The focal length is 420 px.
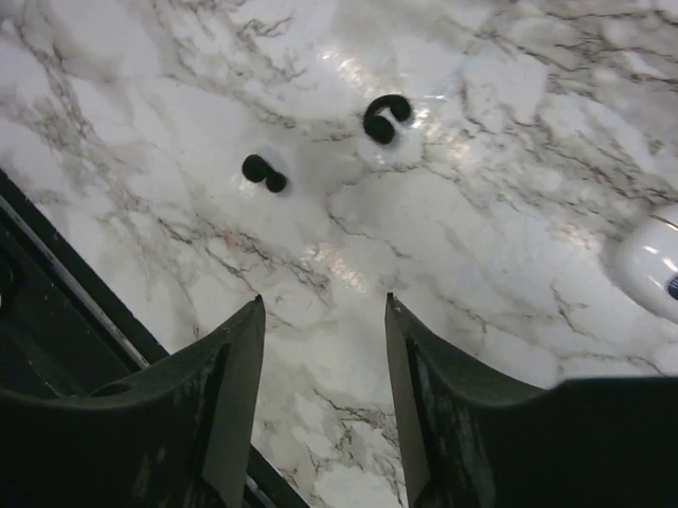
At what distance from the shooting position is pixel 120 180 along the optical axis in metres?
0.284

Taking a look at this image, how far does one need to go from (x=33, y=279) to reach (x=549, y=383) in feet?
1.187

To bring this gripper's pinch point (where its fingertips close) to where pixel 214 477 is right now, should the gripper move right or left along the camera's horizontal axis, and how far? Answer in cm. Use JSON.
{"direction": "left", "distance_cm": 2.1}

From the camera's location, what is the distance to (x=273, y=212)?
0.822 feet

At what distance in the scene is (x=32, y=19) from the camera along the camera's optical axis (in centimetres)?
29.6

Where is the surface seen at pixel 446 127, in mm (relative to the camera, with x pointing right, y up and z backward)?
(55, 67, -217)

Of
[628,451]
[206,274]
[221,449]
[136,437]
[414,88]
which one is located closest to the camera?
[628,451]

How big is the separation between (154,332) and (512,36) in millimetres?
280

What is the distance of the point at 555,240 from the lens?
0.675ft

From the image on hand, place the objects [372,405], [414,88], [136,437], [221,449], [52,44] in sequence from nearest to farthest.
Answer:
[136,437]
[221,449]
[414,88]
[372,405]
[52,44]

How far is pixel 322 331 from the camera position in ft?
0.811

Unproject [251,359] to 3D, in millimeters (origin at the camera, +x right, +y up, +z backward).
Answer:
(-26, -30, -122)

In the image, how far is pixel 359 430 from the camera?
0.245 metres

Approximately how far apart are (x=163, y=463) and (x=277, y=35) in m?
0.240

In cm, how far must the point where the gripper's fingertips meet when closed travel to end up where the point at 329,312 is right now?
9.7

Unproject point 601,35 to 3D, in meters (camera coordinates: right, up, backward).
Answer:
(0.122, 0.104, -0.193)

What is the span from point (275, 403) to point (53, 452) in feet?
0.744

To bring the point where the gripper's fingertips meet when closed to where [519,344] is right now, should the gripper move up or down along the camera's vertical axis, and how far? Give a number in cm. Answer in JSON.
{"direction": "down", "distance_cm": 2.6}

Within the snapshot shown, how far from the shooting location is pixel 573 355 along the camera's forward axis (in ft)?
0.680

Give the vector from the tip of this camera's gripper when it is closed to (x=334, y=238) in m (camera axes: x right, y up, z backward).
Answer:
(0.002, 0.030, -0.092)

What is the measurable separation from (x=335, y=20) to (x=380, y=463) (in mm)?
255

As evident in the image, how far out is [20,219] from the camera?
31.7 cm

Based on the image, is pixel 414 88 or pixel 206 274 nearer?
pixel 414 88

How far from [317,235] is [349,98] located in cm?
7.9

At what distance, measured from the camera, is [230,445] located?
0.100m

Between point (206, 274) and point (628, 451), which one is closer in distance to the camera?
point (628, 451)
